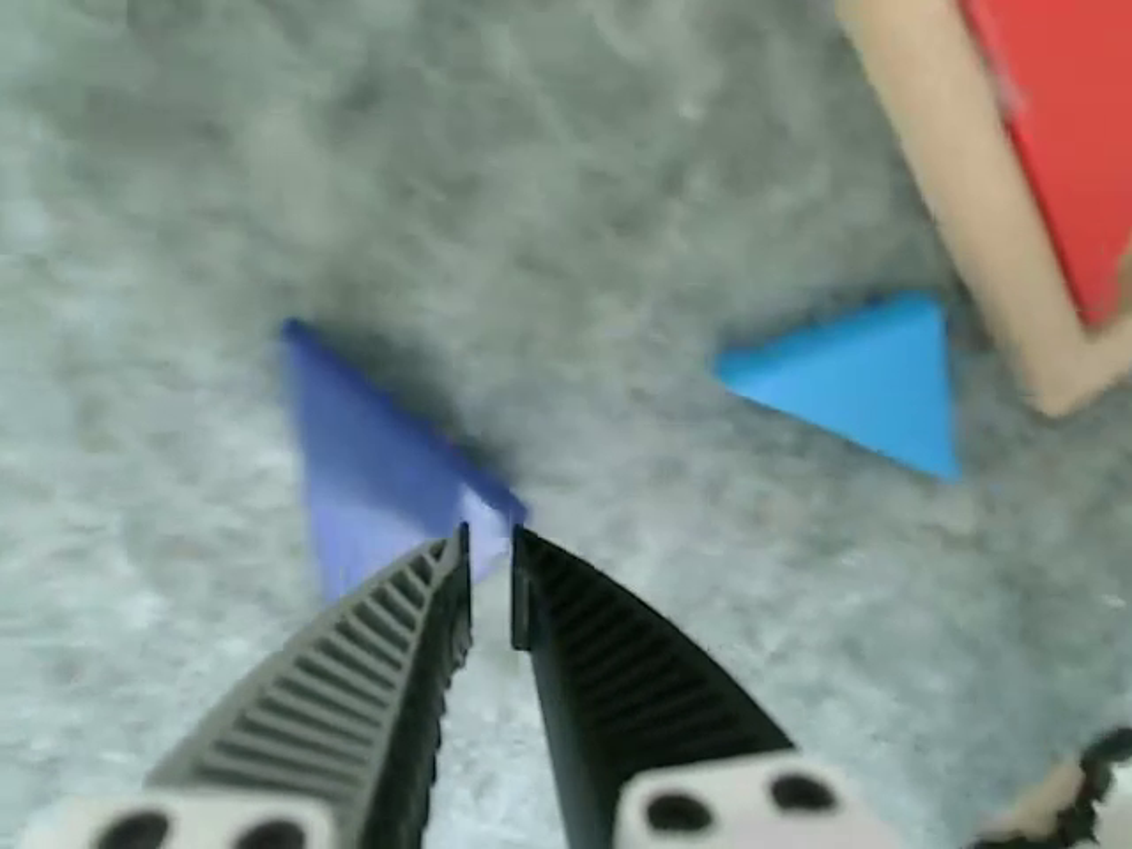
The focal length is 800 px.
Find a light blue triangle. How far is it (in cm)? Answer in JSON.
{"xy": [858, 379], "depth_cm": 13.4}
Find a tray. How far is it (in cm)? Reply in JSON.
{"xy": [956, 177], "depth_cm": 12.0}
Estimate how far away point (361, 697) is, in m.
0.088
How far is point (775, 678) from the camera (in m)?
0.184
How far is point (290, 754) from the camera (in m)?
0.081
